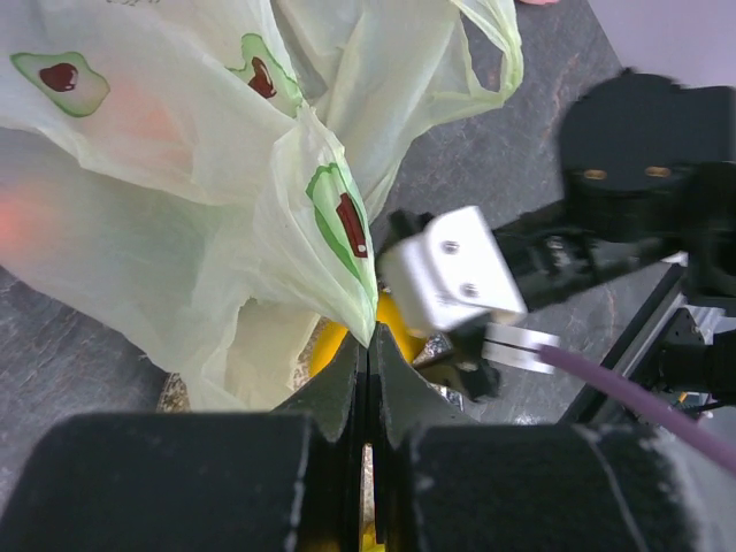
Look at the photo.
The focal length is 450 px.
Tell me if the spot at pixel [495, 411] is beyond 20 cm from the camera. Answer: Yes.
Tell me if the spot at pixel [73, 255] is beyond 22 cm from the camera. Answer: Yes.
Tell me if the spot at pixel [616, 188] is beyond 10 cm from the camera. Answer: Yes.
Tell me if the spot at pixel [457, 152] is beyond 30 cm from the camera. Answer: Yes.
